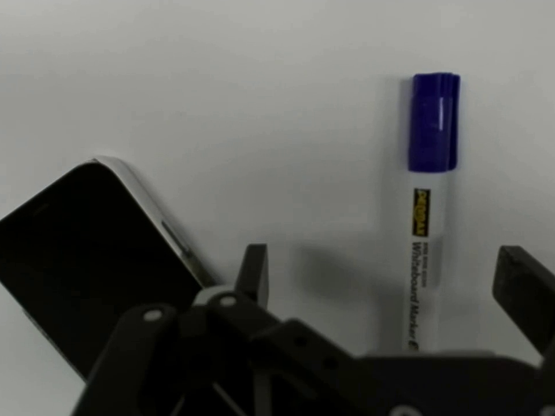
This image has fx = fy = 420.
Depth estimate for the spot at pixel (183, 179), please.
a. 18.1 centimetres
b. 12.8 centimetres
a.
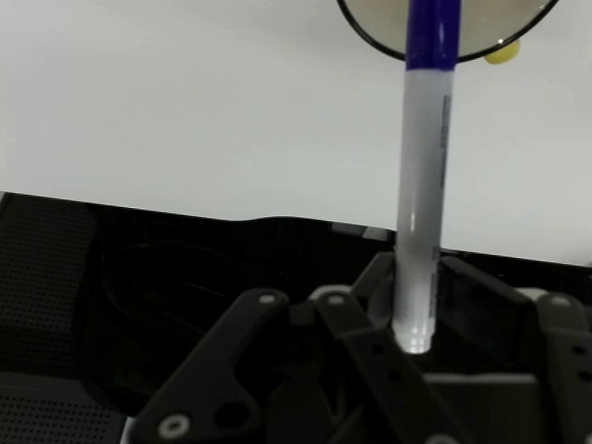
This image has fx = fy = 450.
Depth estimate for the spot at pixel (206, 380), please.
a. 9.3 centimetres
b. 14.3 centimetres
a.
